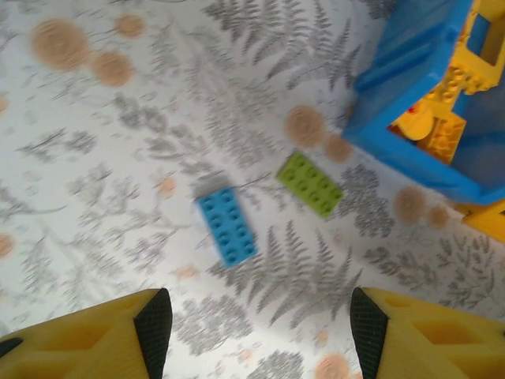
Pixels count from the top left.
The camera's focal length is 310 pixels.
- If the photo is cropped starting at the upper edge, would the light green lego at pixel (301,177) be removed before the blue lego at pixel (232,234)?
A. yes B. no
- A
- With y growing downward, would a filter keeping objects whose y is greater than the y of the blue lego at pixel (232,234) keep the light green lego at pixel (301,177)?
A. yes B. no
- B
